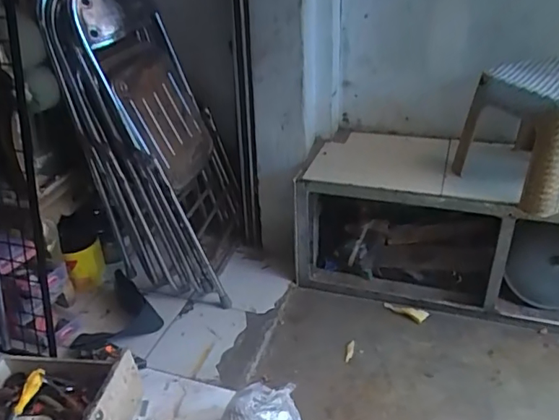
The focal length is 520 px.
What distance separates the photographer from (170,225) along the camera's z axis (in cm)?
158.2

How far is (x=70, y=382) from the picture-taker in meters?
1.243

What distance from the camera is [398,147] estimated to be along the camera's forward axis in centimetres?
167.4

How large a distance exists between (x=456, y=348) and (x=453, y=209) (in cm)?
38.8

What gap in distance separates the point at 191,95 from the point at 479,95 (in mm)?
860

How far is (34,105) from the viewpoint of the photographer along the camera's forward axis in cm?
127.3

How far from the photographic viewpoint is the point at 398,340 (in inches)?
58.07

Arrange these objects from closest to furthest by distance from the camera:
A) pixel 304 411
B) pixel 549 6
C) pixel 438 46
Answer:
pixel 304 411 → pixel 549 6 → pixel 438 46

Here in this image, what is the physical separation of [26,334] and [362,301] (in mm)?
978

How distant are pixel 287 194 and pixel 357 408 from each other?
0.761 metres

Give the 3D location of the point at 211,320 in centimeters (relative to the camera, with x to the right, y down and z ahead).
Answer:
(-20.0, 32.9, 154.6)

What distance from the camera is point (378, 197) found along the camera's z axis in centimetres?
152.5

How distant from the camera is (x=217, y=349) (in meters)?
1.443

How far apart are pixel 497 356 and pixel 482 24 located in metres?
0.946

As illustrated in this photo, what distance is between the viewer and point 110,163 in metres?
1.451

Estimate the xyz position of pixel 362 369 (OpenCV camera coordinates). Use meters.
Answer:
(0.222, 0.425, 1.383)

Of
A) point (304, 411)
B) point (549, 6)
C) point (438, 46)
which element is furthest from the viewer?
point (438, 46)

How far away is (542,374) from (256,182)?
100.8 cm

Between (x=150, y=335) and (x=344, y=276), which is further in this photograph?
(x=344, y=276)

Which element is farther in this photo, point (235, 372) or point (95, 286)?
point (95, 286)

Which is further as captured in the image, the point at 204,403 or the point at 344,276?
the point at 344,276

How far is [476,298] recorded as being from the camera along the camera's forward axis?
1.582 metres

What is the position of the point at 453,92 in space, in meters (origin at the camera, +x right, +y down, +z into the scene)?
(0.543, -0.367, 1.655)
